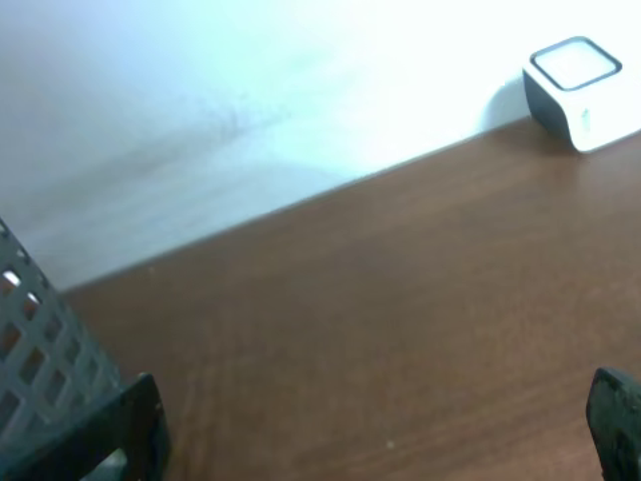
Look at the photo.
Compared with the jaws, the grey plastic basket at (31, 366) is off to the left.
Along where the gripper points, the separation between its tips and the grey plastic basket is 0.141 m.
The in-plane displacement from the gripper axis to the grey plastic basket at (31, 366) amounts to 0.224 m left and 0.122 m down.
